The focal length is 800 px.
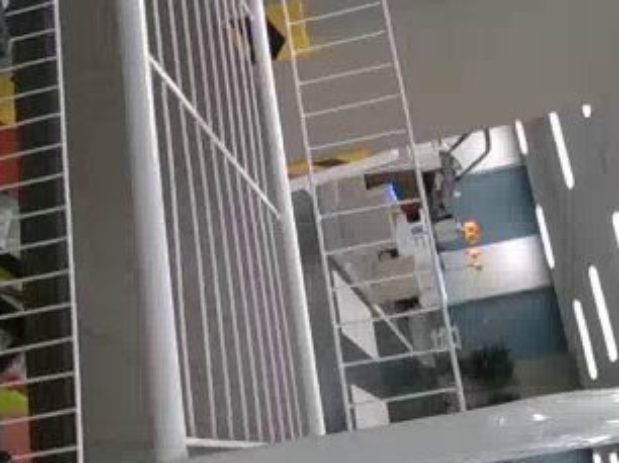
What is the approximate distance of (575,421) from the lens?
0.861 feet

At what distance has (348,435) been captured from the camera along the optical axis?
277 millimetres

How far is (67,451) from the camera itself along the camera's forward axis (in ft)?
1.85

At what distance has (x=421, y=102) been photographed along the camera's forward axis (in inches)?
87.02

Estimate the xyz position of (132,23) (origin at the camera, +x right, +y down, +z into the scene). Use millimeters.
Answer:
(-76, -89, 344)

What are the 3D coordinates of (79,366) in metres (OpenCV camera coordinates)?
(-0.170, 0.101, 0.593)

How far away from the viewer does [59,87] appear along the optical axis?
62.2 centimetres

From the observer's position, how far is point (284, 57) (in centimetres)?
188.1

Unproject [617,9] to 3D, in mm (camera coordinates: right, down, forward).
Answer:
(737, -533, 1897)

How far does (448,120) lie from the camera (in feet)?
7.71

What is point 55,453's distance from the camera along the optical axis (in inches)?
22.29

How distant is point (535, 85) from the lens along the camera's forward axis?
2.21m
